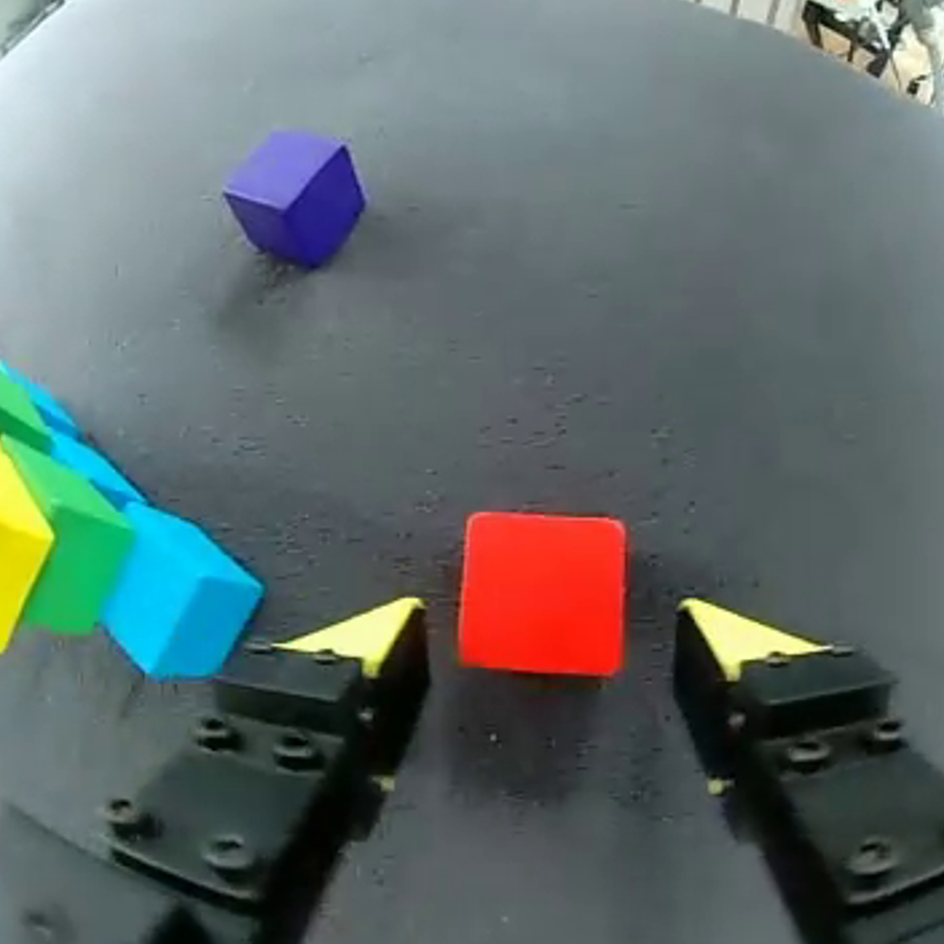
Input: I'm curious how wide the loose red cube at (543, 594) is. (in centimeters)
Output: 3.1
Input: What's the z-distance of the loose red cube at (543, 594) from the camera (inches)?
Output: 4.0
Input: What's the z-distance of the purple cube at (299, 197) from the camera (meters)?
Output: 0.144
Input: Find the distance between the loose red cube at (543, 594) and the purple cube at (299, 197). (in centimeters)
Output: 12.5
